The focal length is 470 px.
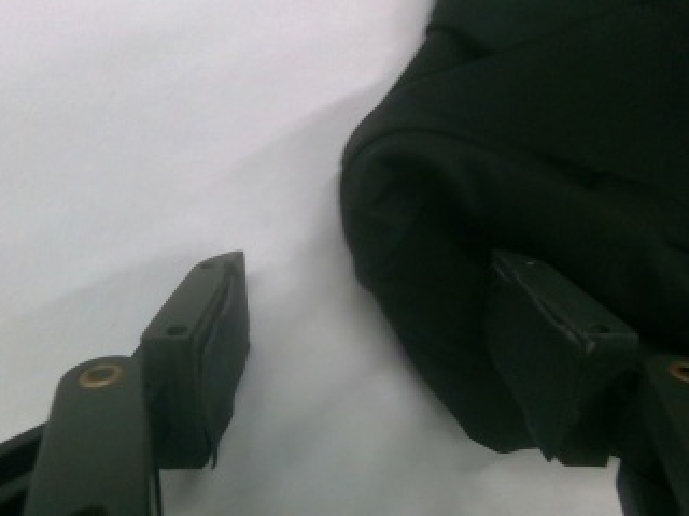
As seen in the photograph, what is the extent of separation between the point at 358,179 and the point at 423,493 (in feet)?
0.251

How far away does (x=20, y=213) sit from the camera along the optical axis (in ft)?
0.339

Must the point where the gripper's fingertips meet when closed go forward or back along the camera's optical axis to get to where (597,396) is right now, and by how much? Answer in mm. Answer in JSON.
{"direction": "back", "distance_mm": 44}

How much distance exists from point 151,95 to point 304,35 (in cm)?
5.4

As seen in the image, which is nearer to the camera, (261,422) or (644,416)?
(644,416)

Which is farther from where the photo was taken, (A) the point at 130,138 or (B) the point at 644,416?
(A) the point at 130,138

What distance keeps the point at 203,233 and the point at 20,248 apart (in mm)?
40

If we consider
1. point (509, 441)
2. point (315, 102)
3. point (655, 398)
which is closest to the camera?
point (655, 398)

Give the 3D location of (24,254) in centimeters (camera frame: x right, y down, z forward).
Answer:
(-7.2, -0.1, 10.1)

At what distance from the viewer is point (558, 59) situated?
0.511 feet

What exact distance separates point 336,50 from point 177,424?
127mm

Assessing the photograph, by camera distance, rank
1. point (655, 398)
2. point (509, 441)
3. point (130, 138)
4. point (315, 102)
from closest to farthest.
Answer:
1. point (655, 398)
2. point (509, 441)
3. point (130, 138)
4. point (315, 102)

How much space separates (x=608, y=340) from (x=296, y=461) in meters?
0.068

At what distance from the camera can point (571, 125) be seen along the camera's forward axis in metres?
0.138

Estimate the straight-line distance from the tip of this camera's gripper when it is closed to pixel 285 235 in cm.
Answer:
2.5

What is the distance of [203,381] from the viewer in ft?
0.218

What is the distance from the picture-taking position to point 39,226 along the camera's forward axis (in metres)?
0.104

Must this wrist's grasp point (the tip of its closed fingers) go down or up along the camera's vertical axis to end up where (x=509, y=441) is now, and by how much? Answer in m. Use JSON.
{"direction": "down", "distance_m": 0.030}

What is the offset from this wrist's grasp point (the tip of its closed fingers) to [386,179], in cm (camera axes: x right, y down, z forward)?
(0.7, -2.7, 0.5)

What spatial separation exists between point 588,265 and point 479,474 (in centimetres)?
5.5

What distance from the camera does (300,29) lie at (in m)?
0.150

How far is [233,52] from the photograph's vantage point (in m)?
0.139

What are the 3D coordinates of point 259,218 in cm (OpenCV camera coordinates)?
(-2.2, -1.0, 12.1)

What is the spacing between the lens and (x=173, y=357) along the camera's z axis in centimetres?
6.4

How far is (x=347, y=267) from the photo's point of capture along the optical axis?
115 millimetres

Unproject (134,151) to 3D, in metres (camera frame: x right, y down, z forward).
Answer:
(-0.054, -0.027, 0.117)

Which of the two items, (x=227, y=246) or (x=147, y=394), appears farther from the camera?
(x=227, y=246)
